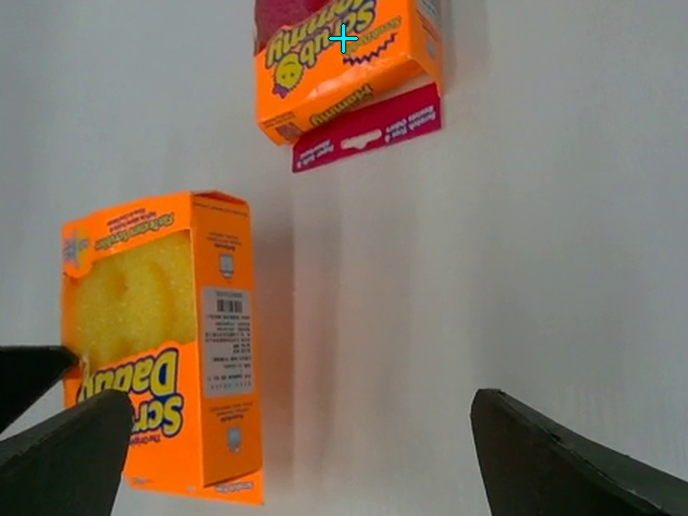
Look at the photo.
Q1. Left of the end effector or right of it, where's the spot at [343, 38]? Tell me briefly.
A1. Right, that's it.

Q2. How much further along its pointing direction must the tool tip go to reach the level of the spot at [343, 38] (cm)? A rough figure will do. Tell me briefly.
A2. Estimated 23 cm.

